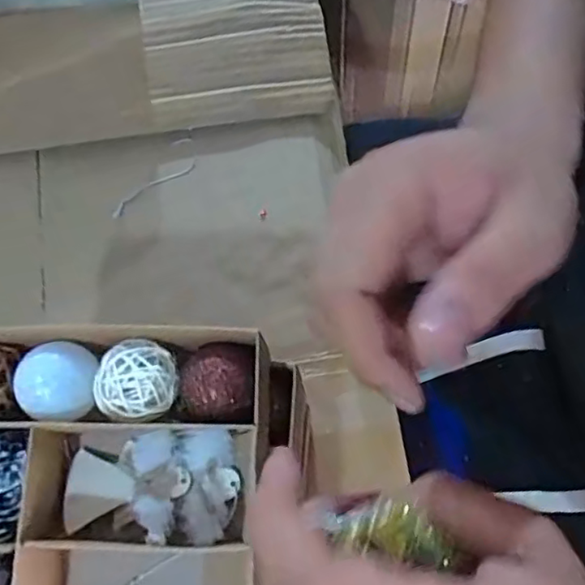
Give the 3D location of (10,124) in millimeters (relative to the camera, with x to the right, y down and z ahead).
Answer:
(-221, -131, 503)

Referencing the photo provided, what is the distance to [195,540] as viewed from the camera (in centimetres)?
28.8

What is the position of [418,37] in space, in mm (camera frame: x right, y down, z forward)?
(147, -295, 731)

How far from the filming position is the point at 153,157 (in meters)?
0.50

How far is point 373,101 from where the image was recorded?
2.755 feet

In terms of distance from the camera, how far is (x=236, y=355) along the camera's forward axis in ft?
0.95

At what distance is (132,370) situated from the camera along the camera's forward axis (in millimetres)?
287

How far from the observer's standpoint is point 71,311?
46.4cm

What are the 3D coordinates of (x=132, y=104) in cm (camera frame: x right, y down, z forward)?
(-12.4, -14.6, 49.5)

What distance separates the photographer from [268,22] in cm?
50.8

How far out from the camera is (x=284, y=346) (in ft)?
1.47

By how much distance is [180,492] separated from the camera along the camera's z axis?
0.29m

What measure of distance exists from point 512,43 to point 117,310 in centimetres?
31.5
